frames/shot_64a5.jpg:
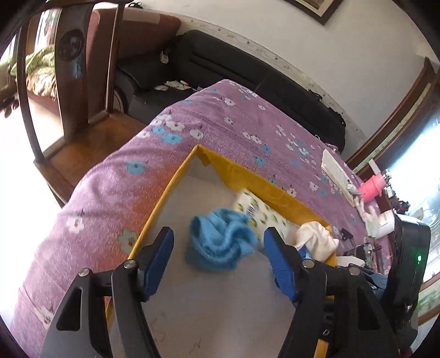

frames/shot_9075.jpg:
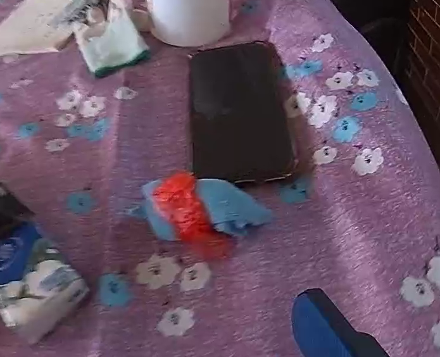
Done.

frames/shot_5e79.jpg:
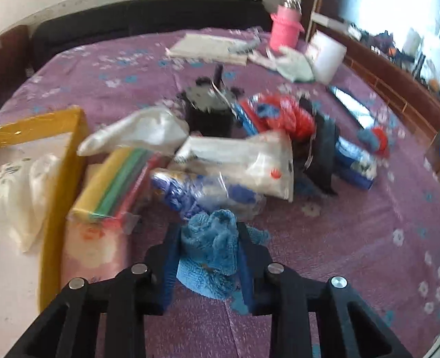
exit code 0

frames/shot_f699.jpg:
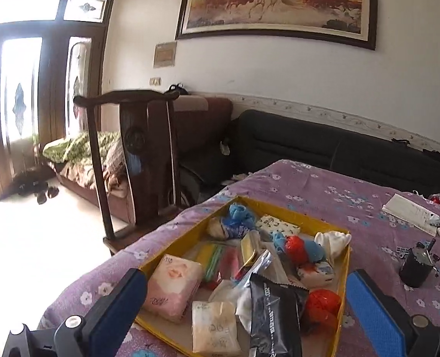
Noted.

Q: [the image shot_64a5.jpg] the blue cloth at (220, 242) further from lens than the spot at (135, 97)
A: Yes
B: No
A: B
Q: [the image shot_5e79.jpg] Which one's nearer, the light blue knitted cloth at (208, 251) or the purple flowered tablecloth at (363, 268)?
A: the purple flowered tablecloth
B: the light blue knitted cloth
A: B
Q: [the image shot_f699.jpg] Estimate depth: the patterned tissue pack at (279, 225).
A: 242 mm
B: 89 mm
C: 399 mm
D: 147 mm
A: C
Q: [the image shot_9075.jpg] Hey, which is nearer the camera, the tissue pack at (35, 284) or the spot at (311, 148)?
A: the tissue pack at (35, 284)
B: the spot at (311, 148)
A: A
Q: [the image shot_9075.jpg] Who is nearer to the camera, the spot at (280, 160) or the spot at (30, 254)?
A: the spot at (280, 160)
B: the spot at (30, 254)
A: B
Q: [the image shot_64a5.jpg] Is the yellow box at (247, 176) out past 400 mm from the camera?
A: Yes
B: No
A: B
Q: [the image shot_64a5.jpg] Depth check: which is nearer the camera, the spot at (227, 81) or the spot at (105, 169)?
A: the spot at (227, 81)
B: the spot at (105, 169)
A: B
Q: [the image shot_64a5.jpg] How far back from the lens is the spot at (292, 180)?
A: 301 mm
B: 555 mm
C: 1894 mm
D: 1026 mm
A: A
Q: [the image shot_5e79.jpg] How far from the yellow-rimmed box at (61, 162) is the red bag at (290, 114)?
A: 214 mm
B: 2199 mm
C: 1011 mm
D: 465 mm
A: A
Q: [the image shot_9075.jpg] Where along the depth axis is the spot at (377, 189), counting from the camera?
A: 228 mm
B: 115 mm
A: A
